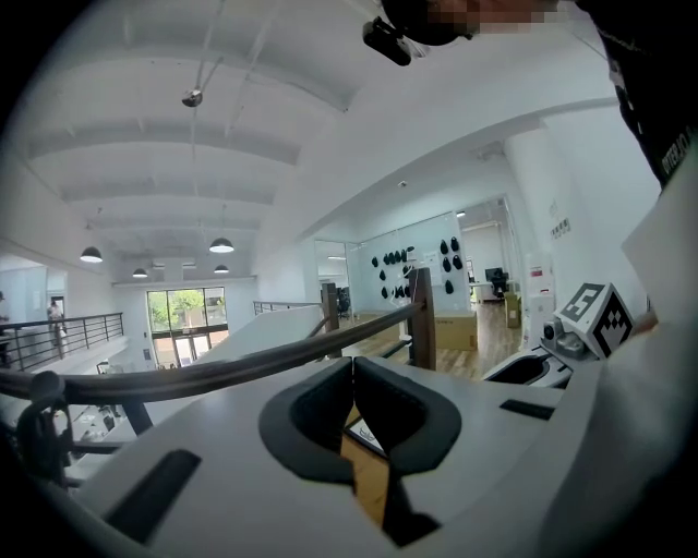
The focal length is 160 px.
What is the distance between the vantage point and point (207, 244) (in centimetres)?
467.5

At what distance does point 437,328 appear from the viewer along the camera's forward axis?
248.9cm

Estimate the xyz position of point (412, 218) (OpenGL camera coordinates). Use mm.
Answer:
(1285, 1230, -3224)

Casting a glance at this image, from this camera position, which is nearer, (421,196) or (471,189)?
(471,189)

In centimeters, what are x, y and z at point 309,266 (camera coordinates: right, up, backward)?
(-86.0, 21.9, -330.2)

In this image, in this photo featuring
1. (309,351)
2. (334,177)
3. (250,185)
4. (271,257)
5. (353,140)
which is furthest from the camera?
(271,257)

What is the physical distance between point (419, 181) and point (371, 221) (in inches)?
58.76

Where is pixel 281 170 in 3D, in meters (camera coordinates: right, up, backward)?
(-1.434, 2.213, -2.919)

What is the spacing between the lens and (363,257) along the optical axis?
4313 millimetres

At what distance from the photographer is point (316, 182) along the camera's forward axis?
2.192m

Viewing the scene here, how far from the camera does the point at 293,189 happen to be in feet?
9.133

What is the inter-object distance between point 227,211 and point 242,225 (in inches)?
27.14

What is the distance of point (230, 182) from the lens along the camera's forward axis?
2774mm

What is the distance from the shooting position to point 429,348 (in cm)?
122.5

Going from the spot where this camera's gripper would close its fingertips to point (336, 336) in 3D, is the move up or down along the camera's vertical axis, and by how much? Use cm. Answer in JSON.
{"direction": "down", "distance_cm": 18.2}

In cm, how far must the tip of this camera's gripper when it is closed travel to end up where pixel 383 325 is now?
78.2

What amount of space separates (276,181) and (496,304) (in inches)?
289.16

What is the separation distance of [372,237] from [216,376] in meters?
4.023

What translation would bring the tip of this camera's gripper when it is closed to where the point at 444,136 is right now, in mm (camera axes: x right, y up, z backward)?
(694, 1116, -809)

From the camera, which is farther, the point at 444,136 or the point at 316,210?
the point at 316,210

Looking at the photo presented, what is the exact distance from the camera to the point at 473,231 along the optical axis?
5.061 m

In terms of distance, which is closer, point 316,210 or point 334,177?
point 334,177

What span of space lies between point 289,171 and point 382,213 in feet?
7.405

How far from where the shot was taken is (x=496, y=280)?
14.418 feet

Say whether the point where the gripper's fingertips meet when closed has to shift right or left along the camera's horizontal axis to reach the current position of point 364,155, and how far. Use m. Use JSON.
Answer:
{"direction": "right", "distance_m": 0.134}

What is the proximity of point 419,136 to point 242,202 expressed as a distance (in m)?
4.043

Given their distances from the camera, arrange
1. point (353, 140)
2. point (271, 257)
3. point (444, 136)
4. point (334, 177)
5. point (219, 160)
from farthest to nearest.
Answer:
1. point (271, 257)
2. point (219, 160)
3. point (334, 177)
4. point (353, 140)
5. point (444, 136)
